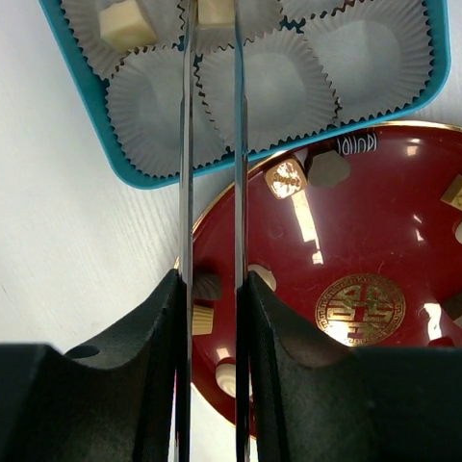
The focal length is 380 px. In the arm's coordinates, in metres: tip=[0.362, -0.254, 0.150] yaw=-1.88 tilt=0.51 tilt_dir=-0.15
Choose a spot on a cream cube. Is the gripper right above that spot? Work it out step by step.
Cream cube: at (126, 23)
Going straight down, the gripper lands at: (229, 198)
Gap right in the image ~ -0.058 m
Gap up in the image ~ 0.104 m
Image right, in the arm's axes = (cos(yaw), sin(yaw)) = (cos(-1.88), sin(-1.88)) = (-0.304, -0.953)
Image up, in the arm's axes = (-sin(yaw), cos(yaw)) = (0.953, -0.304)
Move = gap right * image right + gap up * image up = -0.058 * (-0.304, -0.953) + 0.104 * (0.953, -0.304) = (0.117, 0.024) m
New position = tip + move = (0.362, -0.254) + (0.117, 0.024) = (0.479, -0.230) m
Length of the move = sqrt(0.117**2 + 0.024**2) = 0.119 m
Lined up (within 0.02 m)? 0.119 >= 0.02, so no
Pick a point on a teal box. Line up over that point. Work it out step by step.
Teal box: at (276, 96)
Going straight down, the gripper lands at: (229, 198)
Gap right in the image ~ 0.029 m
Gap up in the image ~ 0.065 m
Image right, in the arm's axes = (cos(yaw), sin(yaw)) = (cos(-1.88), sin(-1.88)) = (-0.304, -0.953)
Image up, in the arm's axes = (-sin(yaw), cos(yaw)) = (0.953, -0.304)
Move = gap right * image right + gap up * image up = 0.029 * (-0.304, -0.953) + 0.065 * (0.953, -0.304) = (0.053, -0.047) m
New position = tip + move = (0.362, -0.254) + (0.053, -0.047) = (0.415, -0.301) m
Length of the move = sqrt(0.053**2 + (-0.047)**2) = 0.071 m
Lined up before the move (within 0.02 m)? 0.071 >= 0.02, so no
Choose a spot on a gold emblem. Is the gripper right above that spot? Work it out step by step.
Gold emblem: at (360, 308)
Going straight down, the gripper lands at: (229, 198)
Gap right in the image ~ 0.105 m
Gap up in the image ~ -0.095 m
Image right, in the arm's axes = (cos(yaw), sin(yaw)) = (cos(-1.88), sin(-1.88)) = (-0.304, -0.953)
Image up, in the arm's axes = (-sin(yaw), cos(yaw)) = (0.953, -0.304)
Move = gap right * image right + gap up * image up = 0.105 * (-0.304, -0.953) + (-0.095) * (0.953, -0.304) = (-0.122, -0.071) m
New position = tip + move = (0.362, -0.254) + (-0.122, -0.071) = (0.240, -0.325) m
Length of the move = sqrt((-0.122)**2 + (-0.071)**2) = 0.141 m
Lined up (within 0.02 m)? 0.141 >= 0.02, so no
